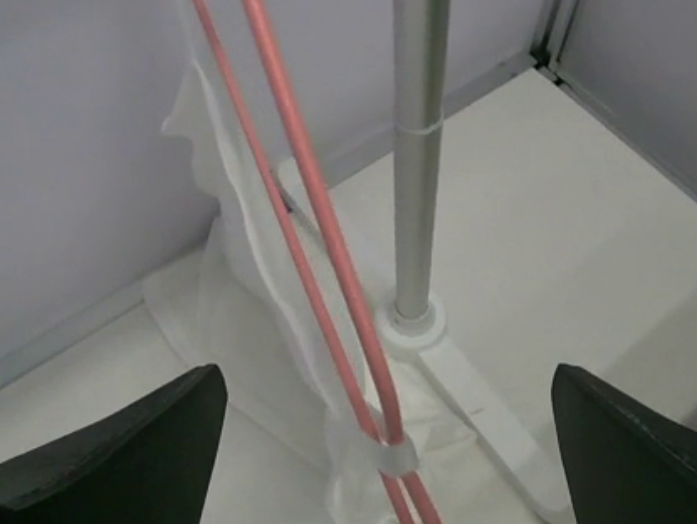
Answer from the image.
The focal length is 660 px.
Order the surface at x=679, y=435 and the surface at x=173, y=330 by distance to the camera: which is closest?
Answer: surface at x=679, y=435
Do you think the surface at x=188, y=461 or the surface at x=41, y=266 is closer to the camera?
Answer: surface at x=188, y=461
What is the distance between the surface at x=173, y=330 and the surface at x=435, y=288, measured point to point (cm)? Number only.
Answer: 21.7
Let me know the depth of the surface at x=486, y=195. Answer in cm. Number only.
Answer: 60.9
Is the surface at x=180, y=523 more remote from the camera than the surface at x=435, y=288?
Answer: Nope.
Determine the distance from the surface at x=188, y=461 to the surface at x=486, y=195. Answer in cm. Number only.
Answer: 51.6
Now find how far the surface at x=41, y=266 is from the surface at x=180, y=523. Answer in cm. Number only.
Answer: 42.3
